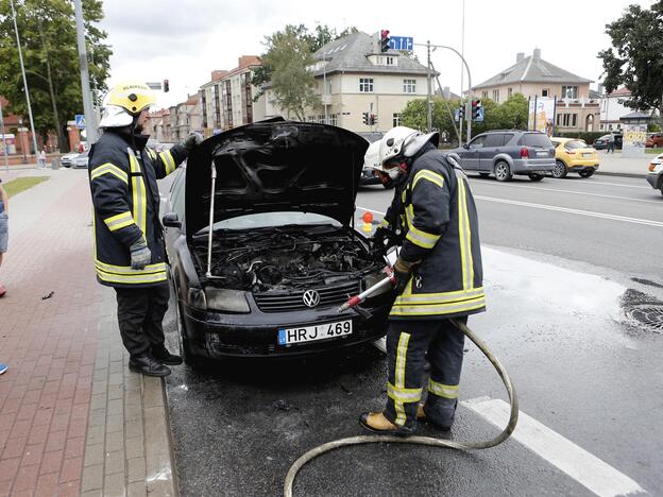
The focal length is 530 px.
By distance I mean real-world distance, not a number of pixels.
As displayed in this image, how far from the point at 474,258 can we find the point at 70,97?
50.7 metres

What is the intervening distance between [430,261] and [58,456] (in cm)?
232

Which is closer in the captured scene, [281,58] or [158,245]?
[158,245]

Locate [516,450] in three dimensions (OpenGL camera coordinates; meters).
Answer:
(1.07, -1.17, -3.07)

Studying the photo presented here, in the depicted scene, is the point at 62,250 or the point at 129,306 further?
the point at 62,250

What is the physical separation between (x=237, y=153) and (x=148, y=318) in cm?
147

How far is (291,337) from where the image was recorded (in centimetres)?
350

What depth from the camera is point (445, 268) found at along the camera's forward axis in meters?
2.99

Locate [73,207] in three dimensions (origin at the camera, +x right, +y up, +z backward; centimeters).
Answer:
(-714, 113, -1448)

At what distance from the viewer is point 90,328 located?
489 cm

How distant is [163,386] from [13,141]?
217 feet

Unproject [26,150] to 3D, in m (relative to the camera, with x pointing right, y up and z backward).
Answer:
(-30.29, 9.75, -51.74)

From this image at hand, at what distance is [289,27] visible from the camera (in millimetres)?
63041

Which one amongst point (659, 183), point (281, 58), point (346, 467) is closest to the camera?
point (346, 467)

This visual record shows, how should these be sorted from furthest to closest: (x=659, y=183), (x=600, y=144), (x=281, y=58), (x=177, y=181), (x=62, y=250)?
(x=281, y=58) > (x=600, y=144) > (x=659, y=183) > (x=62, y=250) > (x=177, y=181)

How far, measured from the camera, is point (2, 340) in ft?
15.1

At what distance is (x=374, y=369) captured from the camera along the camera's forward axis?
13.6 ft

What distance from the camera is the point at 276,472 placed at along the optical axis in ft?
9.45

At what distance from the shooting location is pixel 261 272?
4.07 m

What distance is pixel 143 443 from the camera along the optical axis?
116 inches

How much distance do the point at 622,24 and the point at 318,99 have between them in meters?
31.3

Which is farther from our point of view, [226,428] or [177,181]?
[177,181]

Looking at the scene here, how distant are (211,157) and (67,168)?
39.4m
